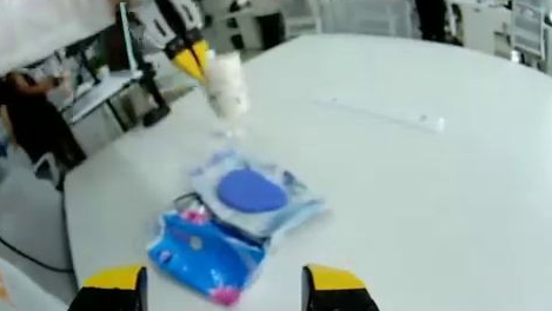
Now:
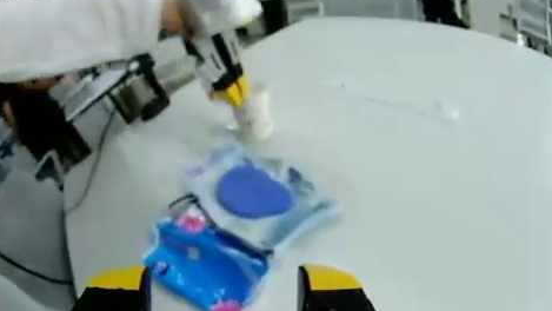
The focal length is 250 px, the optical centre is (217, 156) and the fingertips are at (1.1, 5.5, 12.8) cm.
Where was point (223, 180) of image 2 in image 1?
[223, 181]
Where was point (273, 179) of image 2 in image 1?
[269, 181]
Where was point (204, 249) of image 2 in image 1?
[206, 238]
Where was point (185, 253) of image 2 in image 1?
[188, 243]
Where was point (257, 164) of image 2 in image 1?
[254, 167]
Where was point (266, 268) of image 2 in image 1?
[263, 253]
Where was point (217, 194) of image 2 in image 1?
[218, 192]
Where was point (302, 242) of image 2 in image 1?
[296, 232]
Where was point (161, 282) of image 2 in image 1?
[165, 269]
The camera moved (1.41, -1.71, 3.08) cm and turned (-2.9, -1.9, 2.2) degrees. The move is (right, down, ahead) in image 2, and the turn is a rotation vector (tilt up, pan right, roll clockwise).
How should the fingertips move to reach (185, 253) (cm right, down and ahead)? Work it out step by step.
Match in image 1: (188, 243)
Lens distortion: too large to triangulate
Estimated depth ≈ 25.6 cm
Right of the camera ≈ -3.5 cm
Down from the camera ≈ 10.6 cm
Offset = (right, down, depth) - fingertips = (-3.5, 10.6, 25.6) - (1.1, 5.5, 12.8) = (-4.6, 5.1, 12.8) cm
Would the fingertips close on that exact spot? no
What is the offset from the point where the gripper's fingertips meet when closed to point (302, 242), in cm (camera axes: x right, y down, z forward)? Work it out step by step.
Match in image 1: (296, 232)
Lens distortion: too large to triangulate
Estimated depth ≈ 24.3 cm
Right of the camera ≈ 9.0 cm
Down from the camera ≈ 9.2 cm
Offset = (right, down, depth) - fingertips = (9.0, 9.2, 24.3) - (1.1, 5.5, 12.8) = (7.9, 3.7, 11.5) cm
Would the fingertips close on that exact spot? no
